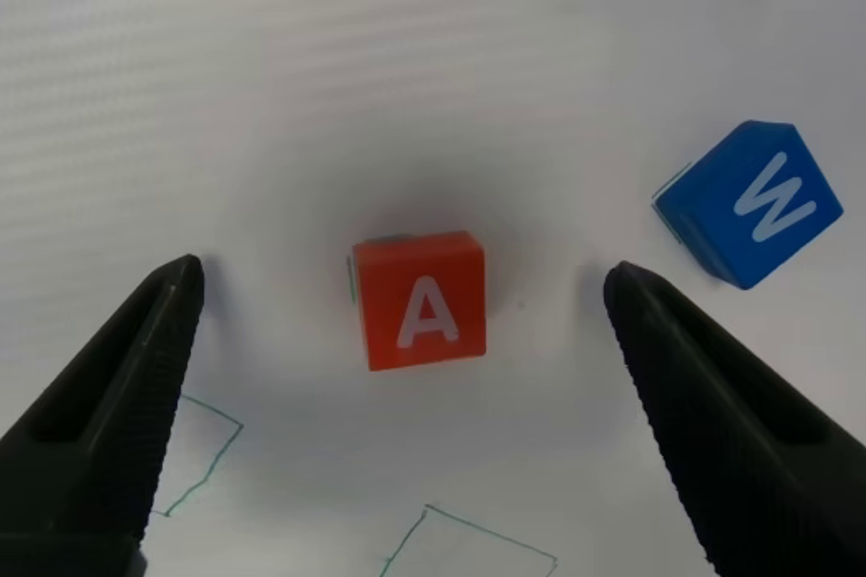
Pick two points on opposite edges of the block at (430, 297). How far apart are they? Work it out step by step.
True size ~ 2.9 cm
Endpoints: (360, 307), (484, 291)
Size in pixels = sqrt((484 - 360)**2 + (307 - 291)**2) = 125 px
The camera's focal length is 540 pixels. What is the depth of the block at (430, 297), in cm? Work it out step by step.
Depth = focal length * true size / size in pixels = 540 * 2.9 / 125 = 12.5 cm
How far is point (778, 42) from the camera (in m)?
0.13
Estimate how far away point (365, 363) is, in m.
0.15
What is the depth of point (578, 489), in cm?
17.5
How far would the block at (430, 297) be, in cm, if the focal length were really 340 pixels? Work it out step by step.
Depth = focal length * true size / size in pixels = 340 * 2.9 / 125 = 7.9 cm
